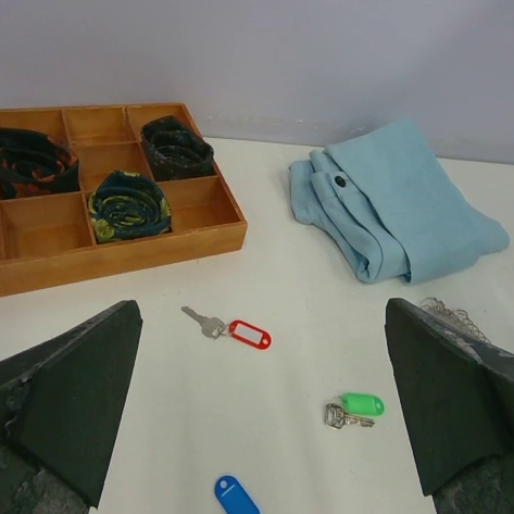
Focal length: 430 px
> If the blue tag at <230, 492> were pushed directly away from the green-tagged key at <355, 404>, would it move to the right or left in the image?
Left
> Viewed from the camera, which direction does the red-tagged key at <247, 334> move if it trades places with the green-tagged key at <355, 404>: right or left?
Right
